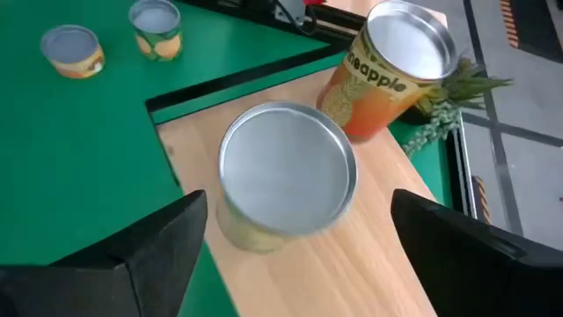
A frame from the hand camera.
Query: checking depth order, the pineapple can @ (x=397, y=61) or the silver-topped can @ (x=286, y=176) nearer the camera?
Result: the silver-topped can
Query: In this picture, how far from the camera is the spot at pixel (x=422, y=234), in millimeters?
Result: 90 millimeters
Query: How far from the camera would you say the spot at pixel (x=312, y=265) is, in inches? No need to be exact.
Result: 9 inches
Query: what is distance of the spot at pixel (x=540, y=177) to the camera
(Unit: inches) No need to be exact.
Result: 65 inches
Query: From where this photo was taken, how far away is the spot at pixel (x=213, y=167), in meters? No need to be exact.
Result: 0.23 meters
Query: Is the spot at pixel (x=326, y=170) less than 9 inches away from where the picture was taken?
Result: yep
